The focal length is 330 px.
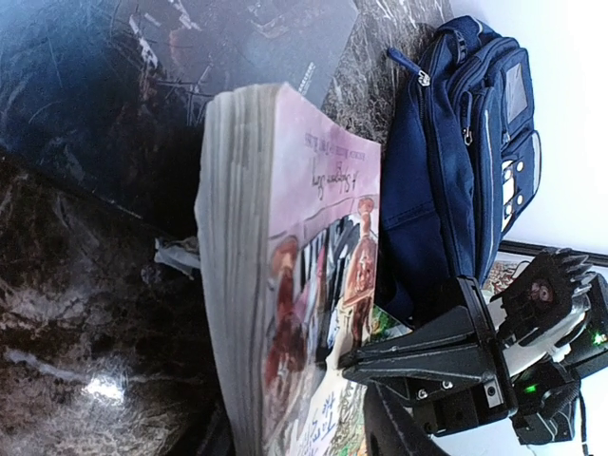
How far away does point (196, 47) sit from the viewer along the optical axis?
8.3cm

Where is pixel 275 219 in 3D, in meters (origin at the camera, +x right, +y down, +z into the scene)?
(-0.005, -0.002, 0.073)

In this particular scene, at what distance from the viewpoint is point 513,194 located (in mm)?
411

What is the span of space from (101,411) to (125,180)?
8.5cm

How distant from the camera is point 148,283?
0.105 meters

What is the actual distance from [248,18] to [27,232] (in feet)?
0.321

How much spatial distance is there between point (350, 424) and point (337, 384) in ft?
0.197

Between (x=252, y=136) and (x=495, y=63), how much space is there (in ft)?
1.258

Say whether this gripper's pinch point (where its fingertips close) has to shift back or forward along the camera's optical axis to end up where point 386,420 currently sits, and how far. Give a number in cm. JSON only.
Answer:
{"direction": "back", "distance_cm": 2.1}

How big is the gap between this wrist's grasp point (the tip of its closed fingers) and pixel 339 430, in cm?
11.9

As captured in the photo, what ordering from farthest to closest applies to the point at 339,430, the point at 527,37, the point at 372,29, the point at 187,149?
the point at 527,37 > the point at 372,29 > the point at 339,430 > the point at 187,149

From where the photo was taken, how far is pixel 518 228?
83.5 cm

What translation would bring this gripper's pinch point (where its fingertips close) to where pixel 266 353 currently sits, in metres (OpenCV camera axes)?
(-0.010, -0.024, -0.017)

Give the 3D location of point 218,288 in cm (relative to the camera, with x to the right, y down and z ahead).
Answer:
(-1.7, 1.3, 7.1)

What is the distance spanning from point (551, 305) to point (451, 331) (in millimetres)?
60

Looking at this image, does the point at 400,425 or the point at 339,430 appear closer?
the point at 400,425

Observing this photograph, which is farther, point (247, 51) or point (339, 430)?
point (339, 430)

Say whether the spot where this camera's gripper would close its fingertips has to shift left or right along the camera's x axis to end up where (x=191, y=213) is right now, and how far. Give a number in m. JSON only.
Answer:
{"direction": "left", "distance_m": 0.033}

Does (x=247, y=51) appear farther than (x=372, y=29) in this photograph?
No

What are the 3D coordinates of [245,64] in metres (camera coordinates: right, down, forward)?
(-0.017, -0.055, 0.099)

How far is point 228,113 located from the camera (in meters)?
0.066

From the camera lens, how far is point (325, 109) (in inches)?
6.78

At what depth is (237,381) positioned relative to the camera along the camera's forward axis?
0.073 m

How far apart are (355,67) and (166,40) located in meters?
0.148

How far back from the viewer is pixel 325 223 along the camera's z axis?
0.113m

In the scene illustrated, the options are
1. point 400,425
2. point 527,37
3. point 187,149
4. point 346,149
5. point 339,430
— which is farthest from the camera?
point 527,37

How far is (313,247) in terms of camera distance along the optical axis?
0.105 meters
